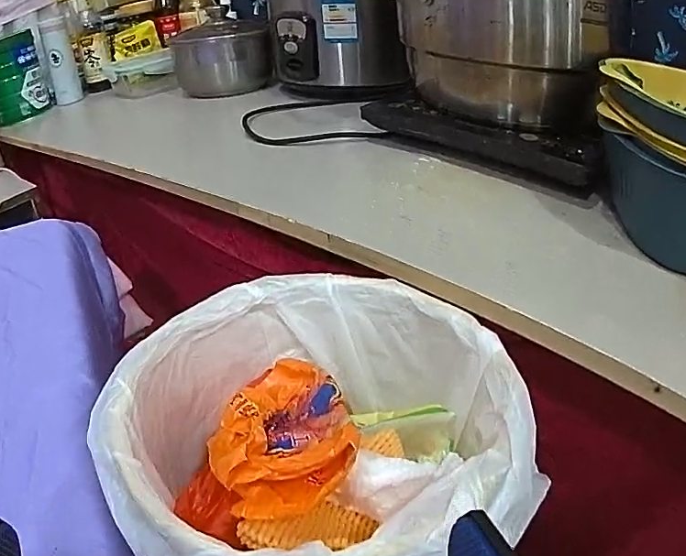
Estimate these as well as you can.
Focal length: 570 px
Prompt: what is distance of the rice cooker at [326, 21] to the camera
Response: 76.4 cm.

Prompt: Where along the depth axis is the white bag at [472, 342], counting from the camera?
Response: 37.3 cm.

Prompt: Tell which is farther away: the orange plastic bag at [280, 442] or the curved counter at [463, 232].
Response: The curved counter.

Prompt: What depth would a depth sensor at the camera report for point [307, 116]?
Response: 77.2 cm.

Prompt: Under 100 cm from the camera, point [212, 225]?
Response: Yes.

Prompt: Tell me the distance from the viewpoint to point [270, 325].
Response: 43.3 cm.

